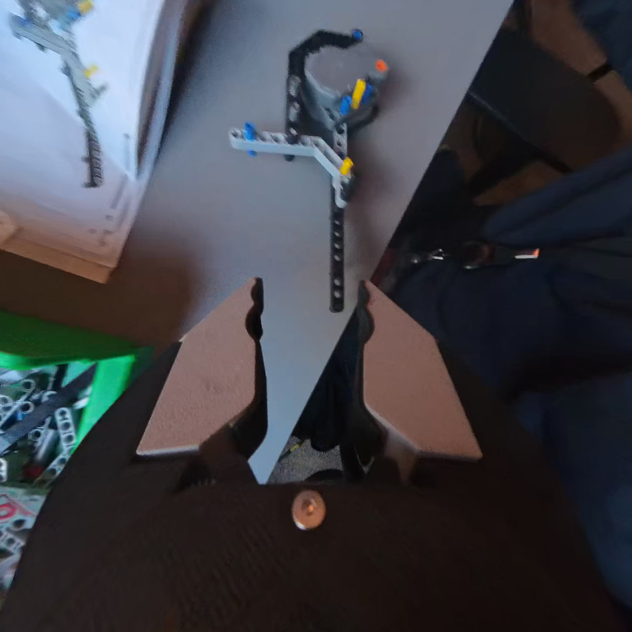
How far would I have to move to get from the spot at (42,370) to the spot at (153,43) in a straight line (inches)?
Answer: 7.7 inches
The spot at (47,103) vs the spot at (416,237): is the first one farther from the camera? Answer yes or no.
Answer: no
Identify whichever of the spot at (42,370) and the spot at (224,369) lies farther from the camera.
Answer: the spot at (42,370)
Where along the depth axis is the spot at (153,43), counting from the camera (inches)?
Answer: 5.7 inches
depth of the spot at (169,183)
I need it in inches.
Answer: 7.2 inches
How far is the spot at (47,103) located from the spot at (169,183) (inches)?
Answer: 3.1 inches
